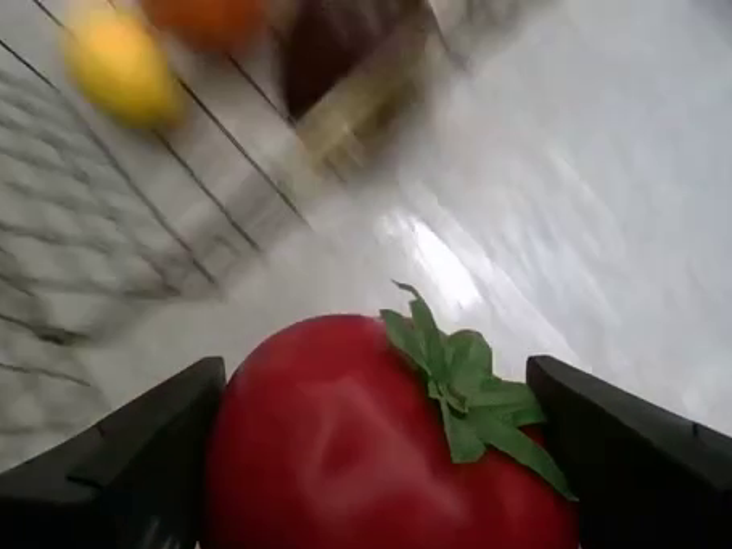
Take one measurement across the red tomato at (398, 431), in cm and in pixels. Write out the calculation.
Actual size ~ 5.8 cm
Edges: (213, 431), (538, 431)
Size in pixels = 538 - 213 = 325 px
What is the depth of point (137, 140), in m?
0.286
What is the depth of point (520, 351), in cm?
24.9
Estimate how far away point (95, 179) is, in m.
0.287
